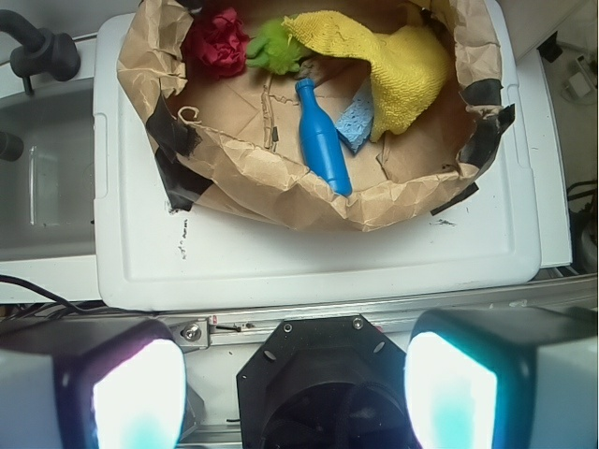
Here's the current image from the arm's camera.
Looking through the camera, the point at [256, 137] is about 0.29 m away.
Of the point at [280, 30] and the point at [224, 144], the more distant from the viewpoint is the point at [280, 30].
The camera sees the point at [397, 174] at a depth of 0.28 m.
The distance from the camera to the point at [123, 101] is 0.31 m.
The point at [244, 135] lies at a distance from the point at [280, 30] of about 0.09 m.
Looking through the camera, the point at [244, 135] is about 0.29 m away.
